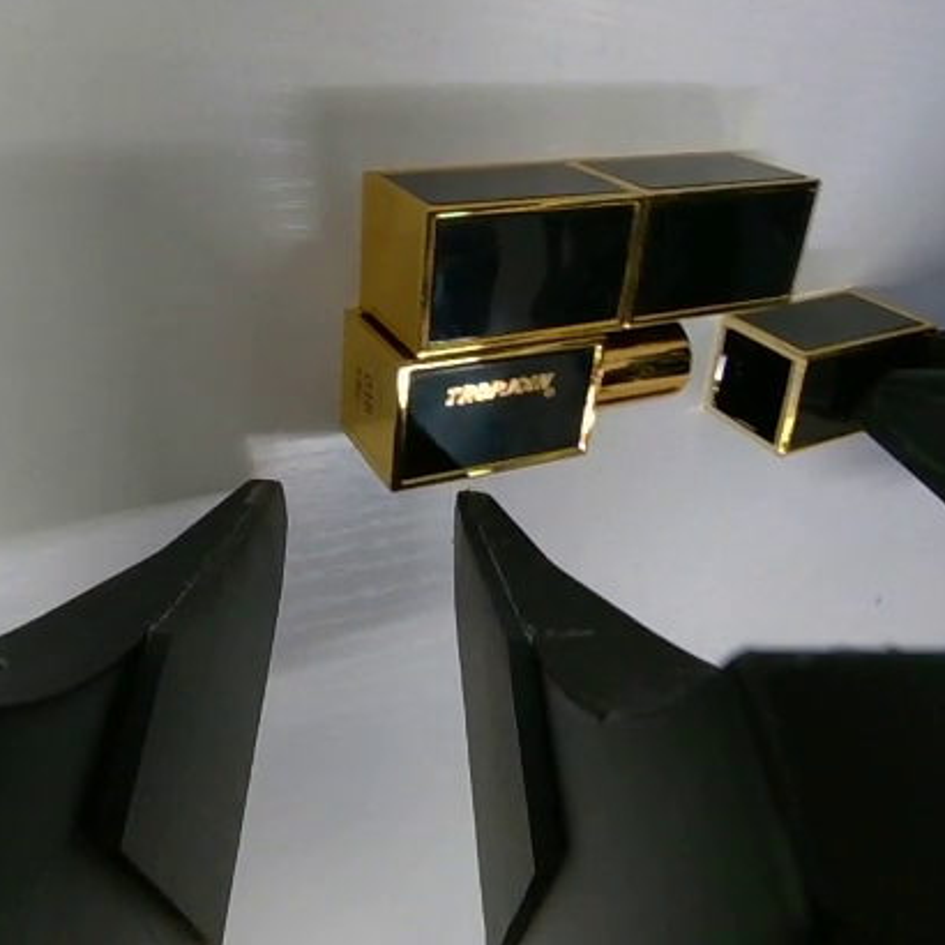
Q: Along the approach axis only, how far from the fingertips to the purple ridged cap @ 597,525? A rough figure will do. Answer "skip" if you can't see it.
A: skip
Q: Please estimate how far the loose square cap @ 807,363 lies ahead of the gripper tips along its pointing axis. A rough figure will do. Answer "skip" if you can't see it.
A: Approx. 3cm.
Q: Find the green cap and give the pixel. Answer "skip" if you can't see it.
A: skip
